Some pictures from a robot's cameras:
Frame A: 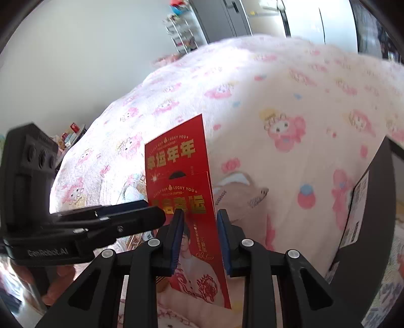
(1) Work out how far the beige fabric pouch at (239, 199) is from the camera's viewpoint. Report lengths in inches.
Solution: 7.2
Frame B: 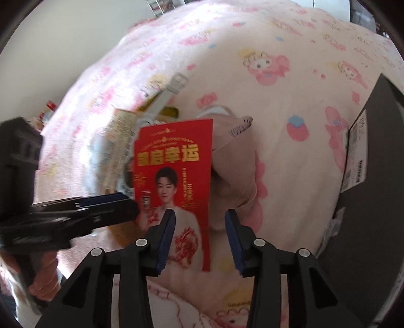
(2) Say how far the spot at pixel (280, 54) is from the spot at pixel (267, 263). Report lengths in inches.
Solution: 11.9
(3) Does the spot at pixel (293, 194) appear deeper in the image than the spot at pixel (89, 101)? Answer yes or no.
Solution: no
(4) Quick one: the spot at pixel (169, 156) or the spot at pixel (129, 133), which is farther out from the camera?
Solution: spot at pixel (129, 133)
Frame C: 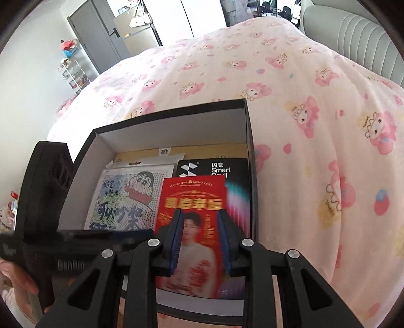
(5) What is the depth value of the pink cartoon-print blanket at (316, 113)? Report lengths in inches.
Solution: 8.4
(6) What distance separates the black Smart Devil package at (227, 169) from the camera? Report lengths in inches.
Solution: 8.2
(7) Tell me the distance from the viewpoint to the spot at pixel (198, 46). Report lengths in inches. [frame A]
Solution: 71.7
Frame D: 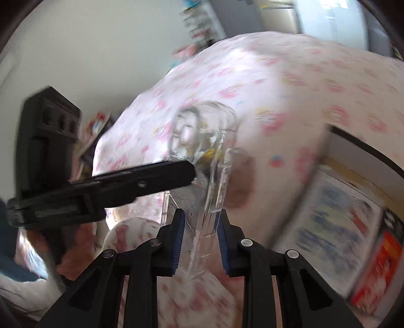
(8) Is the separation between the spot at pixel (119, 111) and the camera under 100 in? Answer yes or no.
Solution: yes
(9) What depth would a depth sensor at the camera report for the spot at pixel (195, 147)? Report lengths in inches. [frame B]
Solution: 5.3
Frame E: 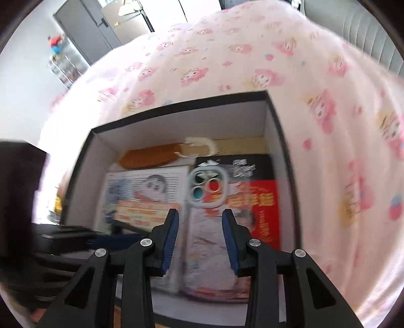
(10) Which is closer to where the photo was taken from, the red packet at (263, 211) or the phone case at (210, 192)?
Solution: red packet
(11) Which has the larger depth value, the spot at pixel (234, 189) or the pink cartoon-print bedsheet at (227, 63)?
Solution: pink cartoon-print bedsheet at (227, 63)
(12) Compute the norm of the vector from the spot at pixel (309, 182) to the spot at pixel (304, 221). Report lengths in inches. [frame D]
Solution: 2.9
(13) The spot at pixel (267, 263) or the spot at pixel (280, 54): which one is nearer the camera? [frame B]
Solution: spot at pixel (267, 263)
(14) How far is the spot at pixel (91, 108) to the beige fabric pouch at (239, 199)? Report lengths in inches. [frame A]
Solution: 76.5
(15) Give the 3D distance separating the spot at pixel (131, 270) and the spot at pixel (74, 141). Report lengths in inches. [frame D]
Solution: 5.6
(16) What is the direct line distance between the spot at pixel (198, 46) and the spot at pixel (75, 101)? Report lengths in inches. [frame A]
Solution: 73.4
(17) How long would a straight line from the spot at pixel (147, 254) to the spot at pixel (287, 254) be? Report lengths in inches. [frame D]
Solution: 2.9
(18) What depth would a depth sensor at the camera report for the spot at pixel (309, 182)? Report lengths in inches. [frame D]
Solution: 9.0
